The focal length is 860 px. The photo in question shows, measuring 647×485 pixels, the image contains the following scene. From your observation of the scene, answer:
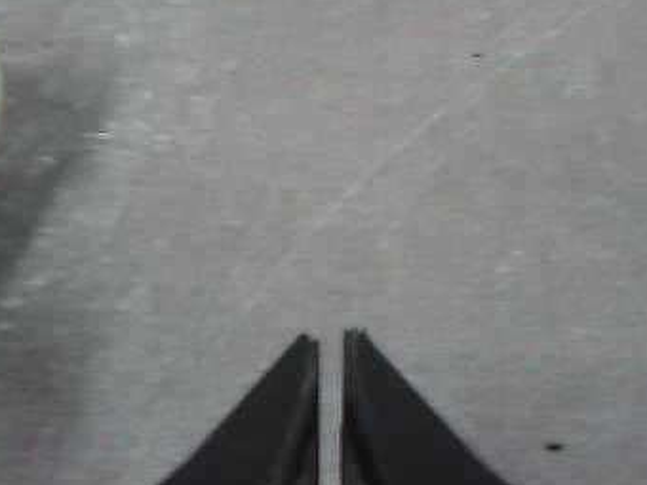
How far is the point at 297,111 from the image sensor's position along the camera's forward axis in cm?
38.9

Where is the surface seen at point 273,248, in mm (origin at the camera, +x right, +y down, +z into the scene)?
(-19, 2, 316)

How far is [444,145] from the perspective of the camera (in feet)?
1.210

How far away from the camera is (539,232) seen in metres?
0.323

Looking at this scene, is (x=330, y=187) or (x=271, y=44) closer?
(x=330, y=187)

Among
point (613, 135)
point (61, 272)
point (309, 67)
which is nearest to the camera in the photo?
point (61, 272)

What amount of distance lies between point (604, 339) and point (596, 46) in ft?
0.697

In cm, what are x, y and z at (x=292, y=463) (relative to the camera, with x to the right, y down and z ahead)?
(-0.3, 2.3, 9.2)

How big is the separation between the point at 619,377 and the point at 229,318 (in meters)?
0.125

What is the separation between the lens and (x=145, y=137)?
37.1 centimetres

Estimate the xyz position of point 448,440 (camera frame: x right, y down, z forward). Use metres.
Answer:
(0.013, 0.021, 0.092)

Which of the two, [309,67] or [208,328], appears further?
[309,67]

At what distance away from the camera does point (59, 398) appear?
0.865 ft

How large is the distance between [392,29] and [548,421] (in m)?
0.259

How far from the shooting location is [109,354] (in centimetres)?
27.7

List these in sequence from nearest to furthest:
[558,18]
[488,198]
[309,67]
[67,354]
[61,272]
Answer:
[67,354], [61,272], [488,198], [309,67], [558,18]

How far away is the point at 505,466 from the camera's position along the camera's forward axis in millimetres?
246

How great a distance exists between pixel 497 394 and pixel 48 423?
13.3cm

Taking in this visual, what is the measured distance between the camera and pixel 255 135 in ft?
1.224

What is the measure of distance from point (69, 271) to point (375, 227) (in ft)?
0.369

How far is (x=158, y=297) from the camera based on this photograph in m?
0.296

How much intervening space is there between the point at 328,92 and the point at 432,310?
0.149 m

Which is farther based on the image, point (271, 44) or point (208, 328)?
point (271, 44)
